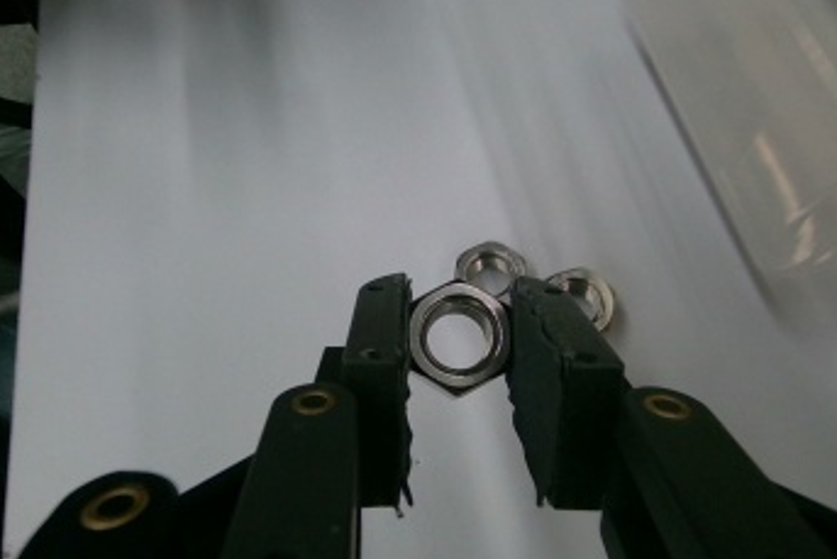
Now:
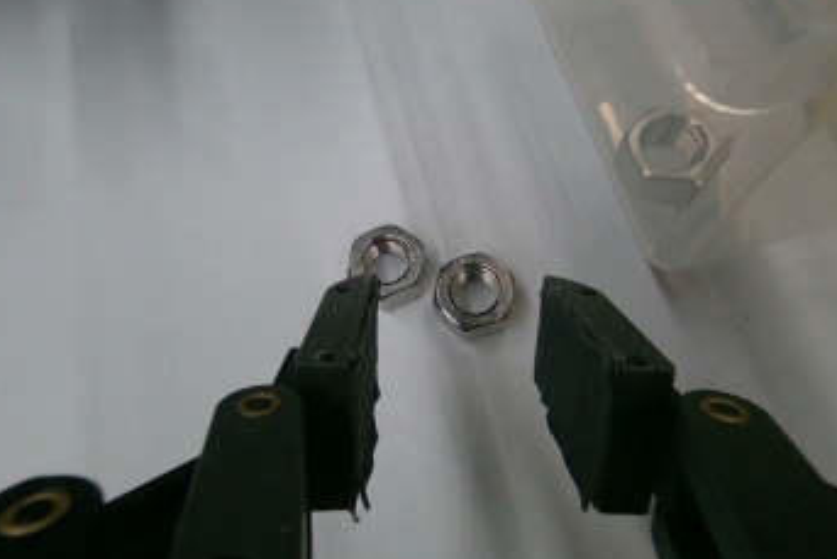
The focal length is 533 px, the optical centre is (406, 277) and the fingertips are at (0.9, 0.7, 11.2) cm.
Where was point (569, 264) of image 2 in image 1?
[670, 280]
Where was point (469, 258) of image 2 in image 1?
[571, 272]
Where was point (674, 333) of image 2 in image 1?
[778, 344]
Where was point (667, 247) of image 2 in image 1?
[770, 262]
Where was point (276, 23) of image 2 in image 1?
[375, 54]
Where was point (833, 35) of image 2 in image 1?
out of view
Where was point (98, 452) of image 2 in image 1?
[173, 451]
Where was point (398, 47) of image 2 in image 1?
[496, 74]
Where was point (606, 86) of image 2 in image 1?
[707, 107]
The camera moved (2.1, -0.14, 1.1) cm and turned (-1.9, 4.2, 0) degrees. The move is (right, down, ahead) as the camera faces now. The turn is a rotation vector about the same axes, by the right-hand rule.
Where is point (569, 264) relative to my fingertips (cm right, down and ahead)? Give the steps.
In image 1: (670, 280)
Lens distortion: small
Corrected for the turn = (670, 280) rotated by (1.9, -4.2, 0) degrees = (623, 263)
Shift in x = 623 - 569 = 54 px
Pixels from centre = 623 - 406 = 217 px
Depth = (focal length * move right - pixels from centre * move ahead) / shift = (533 * 2.1 - 217 * 1.1) / 54 = (1119.3 - 238.7) / 54 = 880.6 / 54 = 16.3 cm
Right of the camera = (x - centre x) * depth / focal length = (569 - 406) * 16.3 / 533 = 5.0 cm
Down from the camera = (y - centre y) * depth / focal length = (264 - 277) * 16.3 / 533 = -0.4 cm
Offset = (right, down, depth) - fingertips = (5.0, -0.4, 16.3) - (0.9, 0.7, 11.2) = (4.1, -1.1, 5.1) cm
Is that point where the fingertips would close? no
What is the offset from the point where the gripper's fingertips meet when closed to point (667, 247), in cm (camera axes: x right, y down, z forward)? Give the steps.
In image 1: (770, 262)
Lens distortion: small
Corrected for the turn = (770, 262) rotated by (1.9, -4.2, 0) degrees = (716, 245)
Shift in x = 716 - 667 = 49 px
Pixels from centre = 716 - 406 = 310 px
Depth = (focal length * move right - pixels from centre * move ahead) / shift = (533 * 2.1 - 310 * 1.1) / 49 = (1119.3 - 341) / 49 = 778.3 / 49 = 15.9 cm
Right of the camera = (x - centre x) * depth / focal length = (667 - 406) * 15.9 / 533 = 7.8 cm
Down from the camera = (y - centre y) * depth / focal length = (247 - 277) * 15.9 / 533 = -0.9 cm
Offset = (right, down, depth) - fingertips = (7.8, -0.9, 15.9) - (0.9, 0.7, 11.2) = (6.9, -1.6, 4.7) cm
Is that point where the fingertips would close? no
